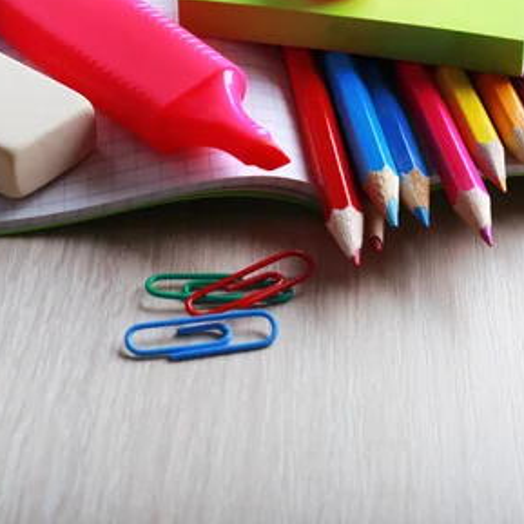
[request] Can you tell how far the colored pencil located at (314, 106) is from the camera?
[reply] 32.2 centimetres
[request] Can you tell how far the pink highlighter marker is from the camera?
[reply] 32.6 centimetres
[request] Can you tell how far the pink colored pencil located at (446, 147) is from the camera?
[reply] 31.3 centimetres
